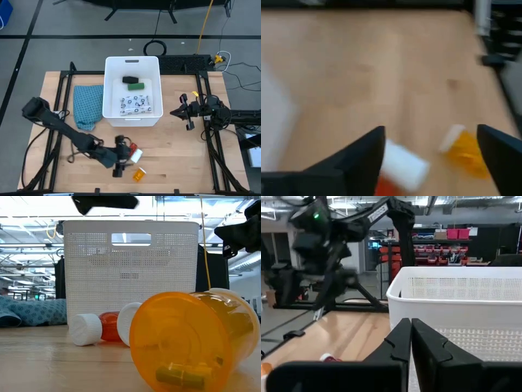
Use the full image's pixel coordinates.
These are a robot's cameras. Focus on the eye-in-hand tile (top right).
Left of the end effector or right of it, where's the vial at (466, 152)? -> right
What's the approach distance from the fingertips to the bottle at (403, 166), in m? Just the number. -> 0.081
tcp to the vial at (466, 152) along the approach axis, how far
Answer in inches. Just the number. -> 3.9
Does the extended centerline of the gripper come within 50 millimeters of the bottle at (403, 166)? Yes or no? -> No
